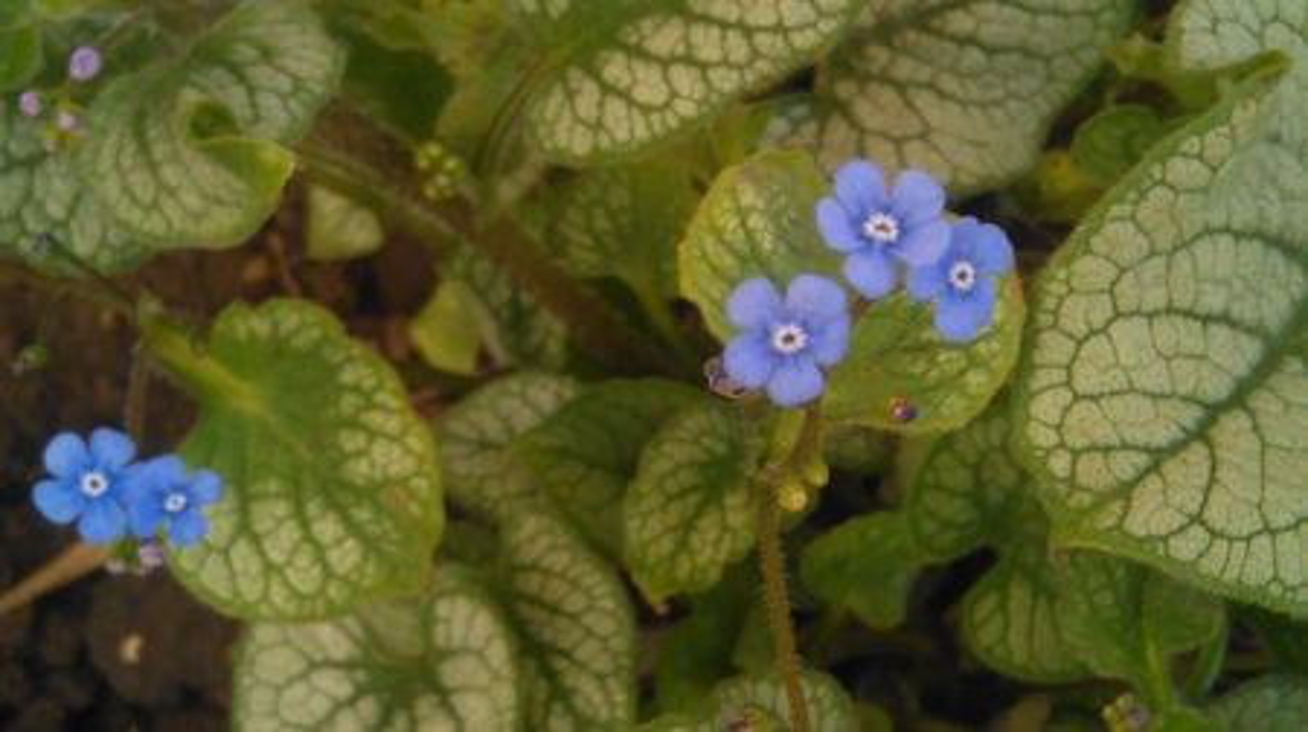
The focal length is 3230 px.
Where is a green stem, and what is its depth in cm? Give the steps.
Position in the image: (486, 239)
Endpoints: (309, 140), (681, 373)
Apparent size = sqrt((681 - 309)^2 + (373 - 140)^2) = 439 px
Real size: about 3.4 cm
Distance from the camera = focal length * real size / apparent size = 3230 * 3.4 / 439 = 25.0 cm
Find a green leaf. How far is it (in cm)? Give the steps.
Position in the image: (303, 466)
Endpoints: (254, 309), (347, 608)
Apparent size = sqrt((347 - 254)^2 + (608 - 309)^2) = 313 px
Real size: about 2.2 cm
Distance from the camera = focal length * real size / apparent size = 3230 * 2.2 / 313 = 22.7 cm
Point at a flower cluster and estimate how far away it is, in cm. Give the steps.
Position in the image: (873, 271)
Endpoints: (716, 387), (975, 219)
Apparent size = sqrt((975 - 716)^2 + (387 - 219)^2) = 309 px
Real size: about 1.8 cm
Distance from the camera = focal length * real size / apparent size = 3230 * 1.8 / 309 = 18.8 cm
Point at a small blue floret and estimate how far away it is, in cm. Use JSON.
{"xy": [882, 225], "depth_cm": 18.6}
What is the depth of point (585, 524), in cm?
24.7
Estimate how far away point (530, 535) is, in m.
0.244
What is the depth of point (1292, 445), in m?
0.200
